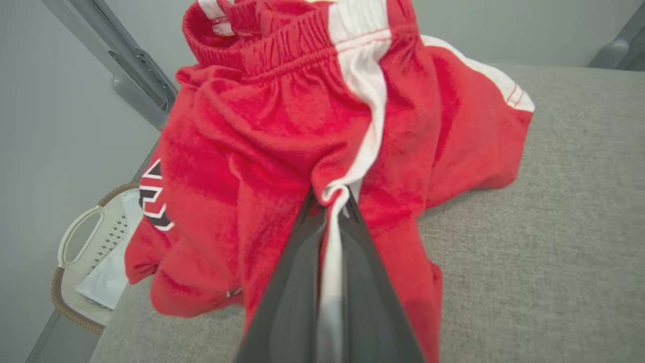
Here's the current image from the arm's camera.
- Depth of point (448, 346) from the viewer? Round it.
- approx. 10cm
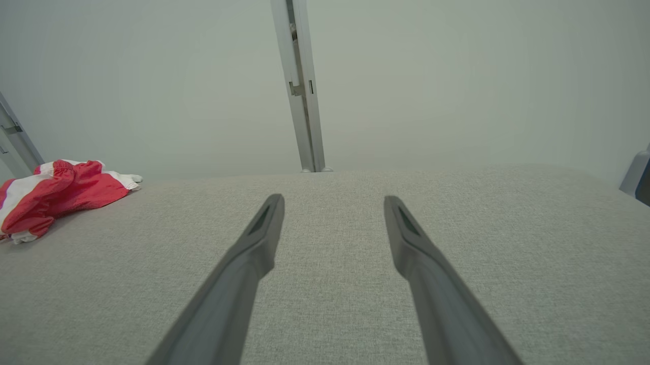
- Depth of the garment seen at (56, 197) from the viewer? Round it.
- approx. 42cm
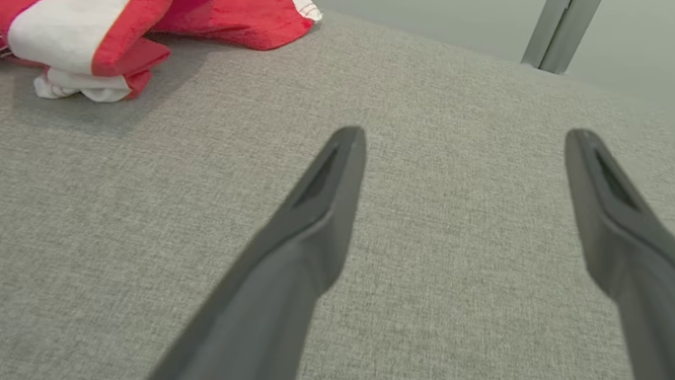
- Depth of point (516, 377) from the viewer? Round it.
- approx. 21cm
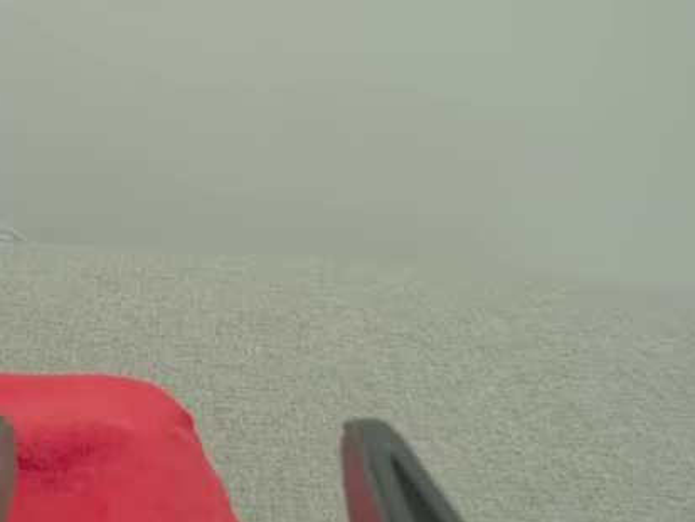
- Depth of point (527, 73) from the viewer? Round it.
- approx. 72cm
